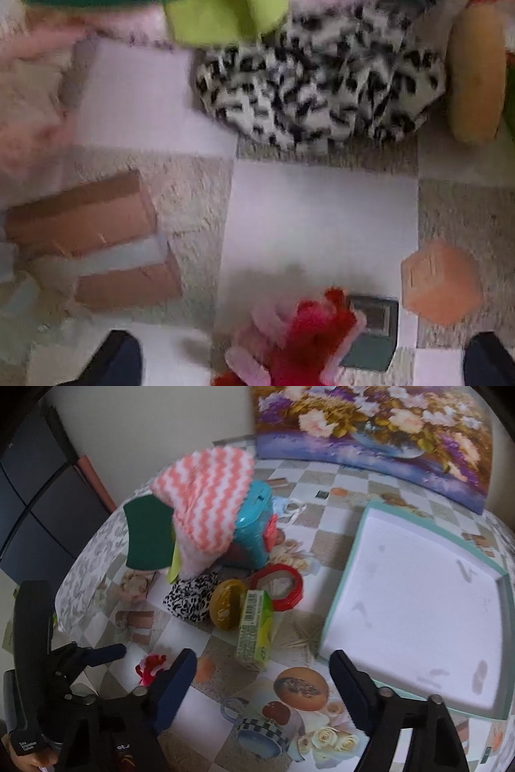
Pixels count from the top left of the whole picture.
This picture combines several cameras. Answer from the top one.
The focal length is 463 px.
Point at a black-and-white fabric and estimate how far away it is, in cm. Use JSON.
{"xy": [324, 89], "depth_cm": 14.8}
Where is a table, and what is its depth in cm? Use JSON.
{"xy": [317, 216], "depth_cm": 15.5}
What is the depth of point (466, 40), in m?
0.14
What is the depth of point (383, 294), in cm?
14.7
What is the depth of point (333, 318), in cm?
12.3
